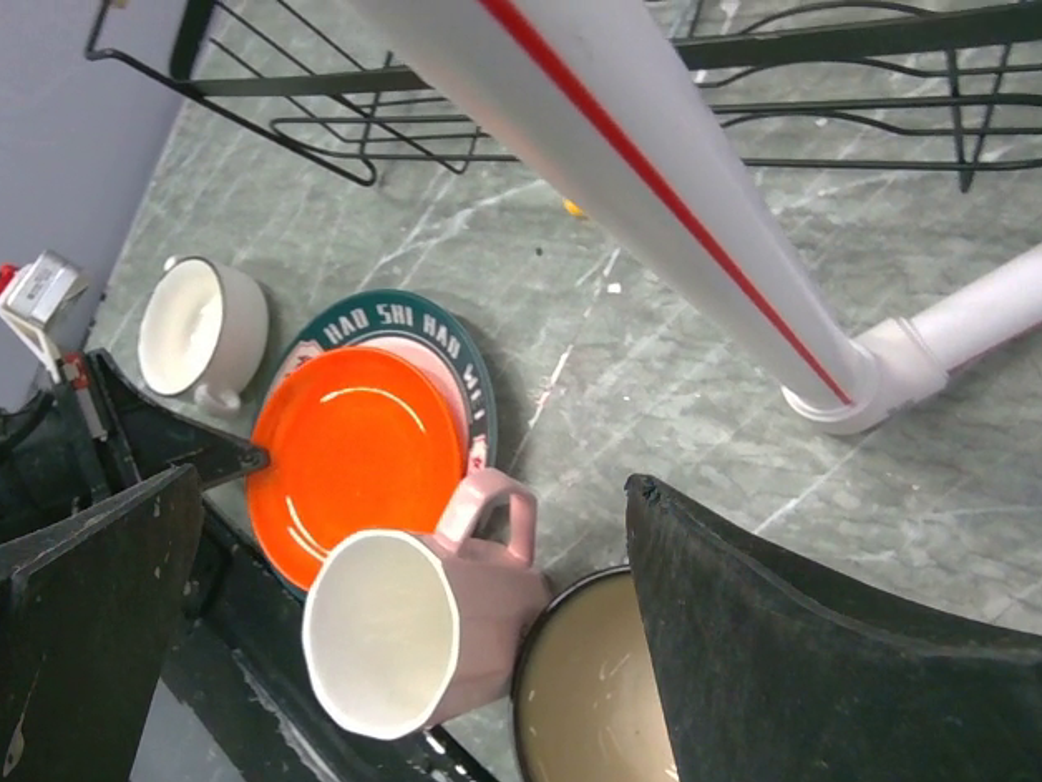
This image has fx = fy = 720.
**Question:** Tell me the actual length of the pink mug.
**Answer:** It comes to about 0.111 metres.

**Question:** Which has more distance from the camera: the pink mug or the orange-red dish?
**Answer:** Farther: the orange-red dish

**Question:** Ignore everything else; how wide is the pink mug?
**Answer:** Best guess: 0.078 metres.

